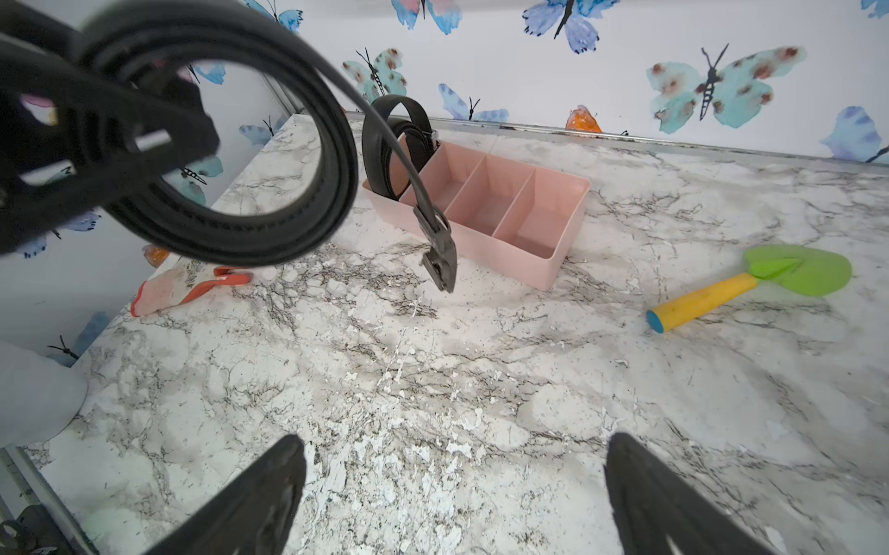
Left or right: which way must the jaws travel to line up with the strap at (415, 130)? Left
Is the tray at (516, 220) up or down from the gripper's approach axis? Down
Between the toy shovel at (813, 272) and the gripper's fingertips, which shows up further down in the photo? The gripper's fingertips
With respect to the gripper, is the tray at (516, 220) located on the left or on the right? Right
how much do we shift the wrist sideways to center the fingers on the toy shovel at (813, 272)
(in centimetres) 35.6 cm to the right
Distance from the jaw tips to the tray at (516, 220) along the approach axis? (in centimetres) 33.8 cm
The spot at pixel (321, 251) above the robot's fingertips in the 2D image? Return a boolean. True
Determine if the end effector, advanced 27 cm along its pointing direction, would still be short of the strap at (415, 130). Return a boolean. True
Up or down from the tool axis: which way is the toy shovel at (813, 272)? Down
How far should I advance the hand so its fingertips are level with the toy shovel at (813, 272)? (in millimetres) 213 mm
